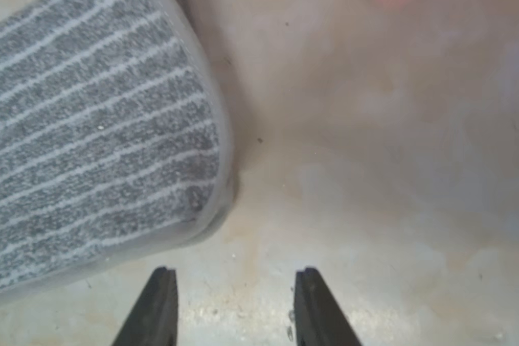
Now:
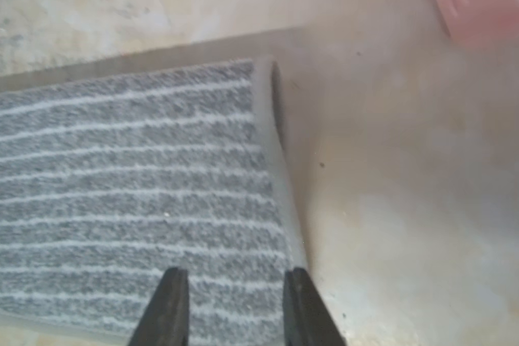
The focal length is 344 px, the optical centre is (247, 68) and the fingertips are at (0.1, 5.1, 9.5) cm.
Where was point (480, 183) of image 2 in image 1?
[411, 141]
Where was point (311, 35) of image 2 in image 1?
[240, 10]
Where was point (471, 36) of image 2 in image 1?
out of view
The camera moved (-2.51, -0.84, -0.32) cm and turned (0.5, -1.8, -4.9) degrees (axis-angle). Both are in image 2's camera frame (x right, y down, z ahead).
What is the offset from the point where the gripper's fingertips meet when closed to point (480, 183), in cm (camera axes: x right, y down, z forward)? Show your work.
Match in image 1: (411, 141)
Lens distortion: small
Without the rotation = (411, 141) rotated by (-0.5, 1.8, 4.9) degrees = (418, 160)
Shift in x = 418 - 480 = -62 px
Pixels from centre = 418 - 247 = 171 px
Depth = (focal length × move right - pixels from centre × move ahead) / shift = (344 × (-2.51) - 171 × (-0.32)) / (-62) = (-863.44 - (-54.72)) / (-62) = -808.72 / (-62) = 13.0 cm
Right of the camera ≈ 8.8 cm
Down from the camera ≈ 4.1 cm
From the fingertips = (right, down, depth) - fingertips = (8.8, 4.1, 13.0) - (0.1, 5.1, 9.5) = (8.7, -1.0, 3.5) cm
If I closed now, would that point be between the fingertips? no
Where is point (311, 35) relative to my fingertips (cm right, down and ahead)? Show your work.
Match in image 1: (240, 10)
Lens distortion: small
Without the rotation = (240, 10) rotated by (-0.5, 1.8, 4.9) degrees = (256, 13)
Shift in x = 256 - 311 = -55 px
Pixels from centre = 256 - 247 = 9 px
Depth = (focal length × move right - pixels from centre × move ahead) / shift = (344 × (-2.51) - 9 × (-0.32)) / (-55) = (-863.44 - (-2.88)) / (-55) = -860.56 / (-55) = 15.6 cm
Right of the camera = (x - centre x) × depth / focal length = (311 - 247) × 15.6 / 344 = 2.9 cm
Down from the camera = (y - centre y) × depth / focal length = (35 - 68) × 15.6 / 344 = -1.5 cm
From the fingertips = (right, down, depth) - fingertips = (2.9, -1.5, 15.6) - (0.1, 5.1, 9.5) = (2.8, -6.6, 6.1) cm
If I closed now, would that point be between the fingertips? no
